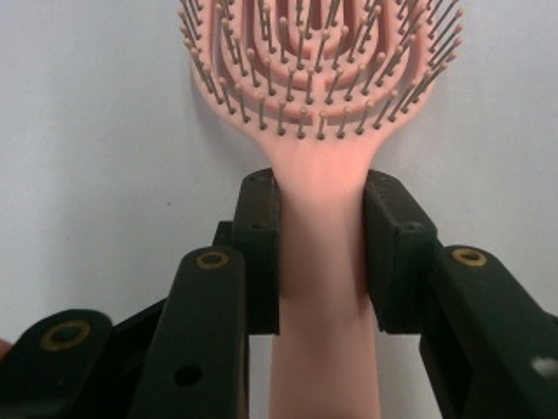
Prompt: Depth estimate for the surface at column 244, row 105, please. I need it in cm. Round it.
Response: approx. 10 centimetres

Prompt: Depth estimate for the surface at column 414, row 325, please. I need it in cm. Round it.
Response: approx. 8 centimetres

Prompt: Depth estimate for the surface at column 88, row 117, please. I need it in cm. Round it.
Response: approx. 12 centimetres

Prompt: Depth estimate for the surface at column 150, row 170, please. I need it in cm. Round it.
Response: approx. 12 centimetres

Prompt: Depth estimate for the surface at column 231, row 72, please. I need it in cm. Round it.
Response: approx. 10 centimetres

